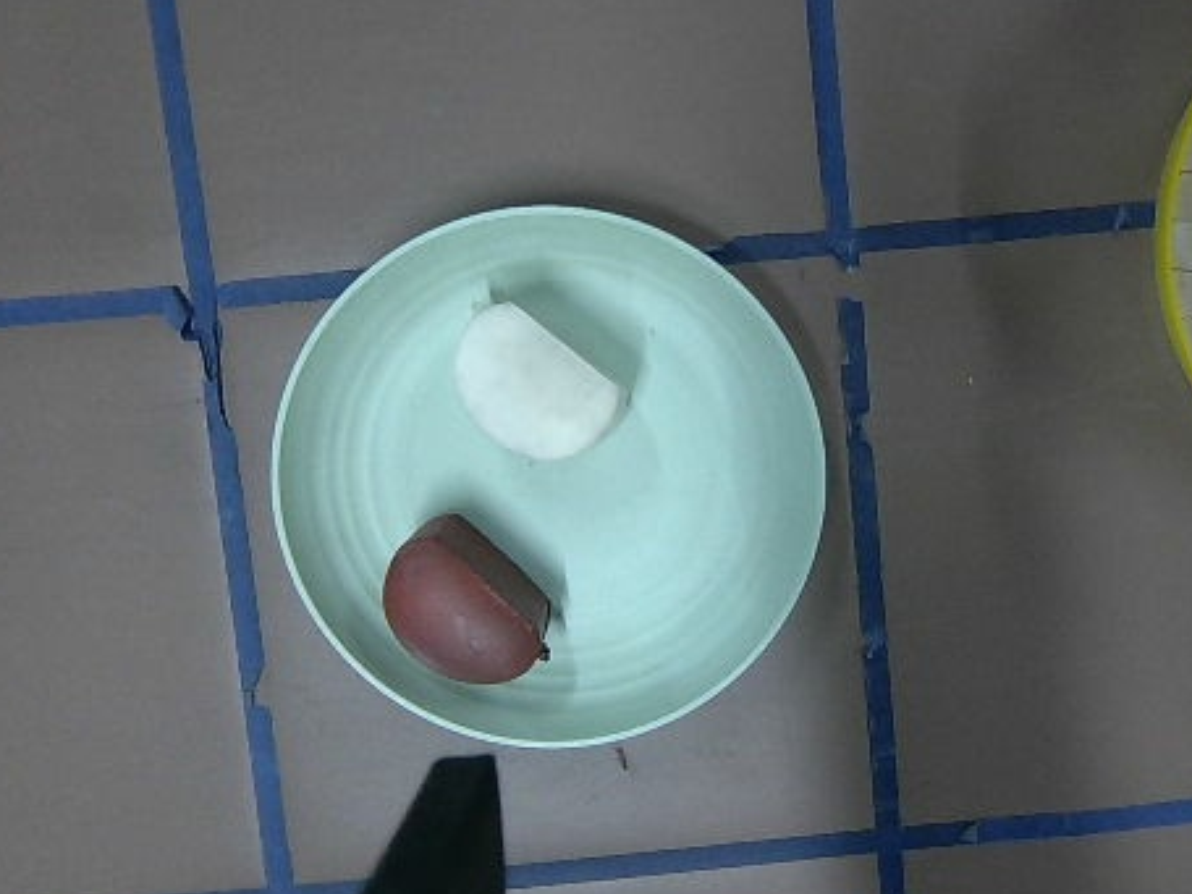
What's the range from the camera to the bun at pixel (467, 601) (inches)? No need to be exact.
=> Close to 17 inches.
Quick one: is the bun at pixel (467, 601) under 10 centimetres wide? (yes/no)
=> yes
